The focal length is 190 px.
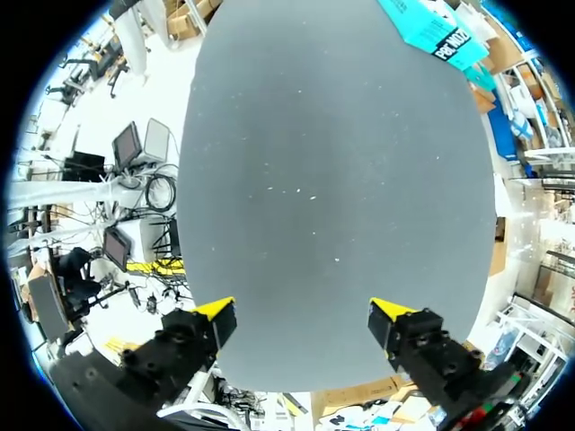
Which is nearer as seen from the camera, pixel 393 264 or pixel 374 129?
pixel 374 129

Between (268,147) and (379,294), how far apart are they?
29.4 cm

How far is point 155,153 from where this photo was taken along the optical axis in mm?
737

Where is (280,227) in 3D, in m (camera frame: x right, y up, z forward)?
(-0.027, 0.003, 0.267)

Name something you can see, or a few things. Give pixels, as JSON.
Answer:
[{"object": "shoebox", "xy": [432, 31]}]

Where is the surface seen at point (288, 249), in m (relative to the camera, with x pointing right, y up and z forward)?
(-0.016, -0.028, 0.271)

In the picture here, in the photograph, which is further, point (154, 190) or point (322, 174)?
point (154, 190)

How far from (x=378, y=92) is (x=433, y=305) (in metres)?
0.42

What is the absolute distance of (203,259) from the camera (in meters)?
0.27

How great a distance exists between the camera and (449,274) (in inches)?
11.43

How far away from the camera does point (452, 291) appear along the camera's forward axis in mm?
296

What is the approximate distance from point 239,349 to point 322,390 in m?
0.22

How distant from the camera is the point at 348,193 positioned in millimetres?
264

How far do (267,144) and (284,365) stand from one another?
15.52 inches

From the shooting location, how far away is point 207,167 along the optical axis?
25.3 cm

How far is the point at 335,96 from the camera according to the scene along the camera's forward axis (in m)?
0.24

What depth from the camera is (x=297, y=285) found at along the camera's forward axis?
27.8 centimetres

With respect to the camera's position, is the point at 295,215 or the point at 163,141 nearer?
the point at 295,215
